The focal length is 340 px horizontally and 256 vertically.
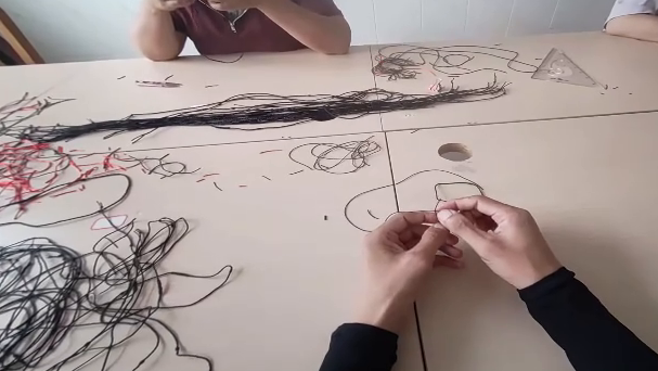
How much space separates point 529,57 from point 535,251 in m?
0.699

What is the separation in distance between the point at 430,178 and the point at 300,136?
24.6 cm

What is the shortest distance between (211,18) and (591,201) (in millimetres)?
943

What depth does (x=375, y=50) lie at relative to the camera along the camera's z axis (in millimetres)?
845

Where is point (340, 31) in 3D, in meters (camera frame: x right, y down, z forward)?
(0.030, -0.499, 0.809)

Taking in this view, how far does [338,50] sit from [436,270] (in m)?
0.755

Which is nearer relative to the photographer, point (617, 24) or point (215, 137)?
point (215, 137)

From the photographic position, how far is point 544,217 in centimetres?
36.5

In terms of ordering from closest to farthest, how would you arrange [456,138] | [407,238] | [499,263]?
[499,263]
[407,238]
[456,138]

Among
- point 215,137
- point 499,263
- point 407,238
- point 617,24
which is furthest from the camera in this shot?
point 617,24

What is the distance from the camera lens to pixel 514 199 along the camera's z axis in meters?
0.395

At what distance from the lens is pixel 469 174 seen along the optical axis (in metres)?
0.447

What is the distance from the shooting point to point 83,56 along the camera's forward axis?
6.018 feet

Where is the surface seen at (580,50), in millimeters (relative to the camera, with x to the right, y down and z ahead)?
(605, -433, 683)

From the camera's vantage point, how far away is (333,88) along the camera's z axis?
700 millimetres

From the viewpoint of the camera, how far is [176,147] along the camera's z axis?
638mm

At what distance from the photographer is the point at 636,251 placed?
0.305 m

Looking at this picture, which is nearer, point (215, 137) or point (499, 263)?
point (499, 263)

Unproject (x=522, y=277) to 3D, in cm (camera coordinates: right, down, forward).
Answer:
(16.1, 10.2, 26.6)

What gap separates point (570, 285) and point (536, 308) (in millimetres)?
37

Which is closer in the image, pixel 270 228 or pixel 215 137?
pixel 270 228

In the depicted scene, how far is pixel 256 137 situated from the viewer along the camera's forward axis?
0.616m

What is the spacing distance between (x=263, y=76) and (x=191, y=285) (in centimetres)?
60.7
